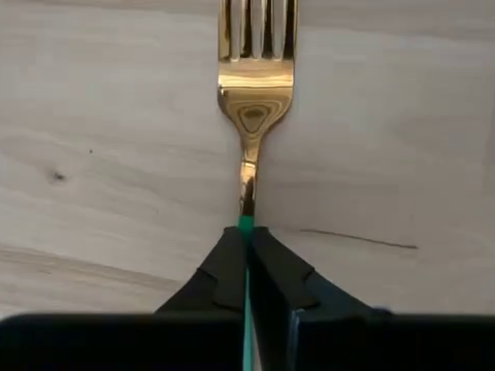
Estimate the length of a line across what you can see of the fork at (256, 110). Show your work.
True size: about 2.1 cm
Edge pixels: (222, 110), (285, 111)
Size in pixels = sqrt((285 - 222)^2 + (111 - 110)^2) = 63 px
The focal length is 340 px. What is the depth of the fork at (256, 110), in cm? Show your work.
Depth = focal length * true size / size in pixels = 340 * 2.1 / 63 = 11.3 cm
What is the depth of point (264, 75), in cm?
11.1
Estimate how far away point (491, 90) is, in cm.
10.0
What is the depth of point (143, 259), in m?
0.122
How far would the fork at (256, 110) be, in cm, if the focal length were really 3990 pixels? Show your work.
Depth = focal length * true size / size in pixels = 3990 * 2.1 / 63 = 133.0 cm
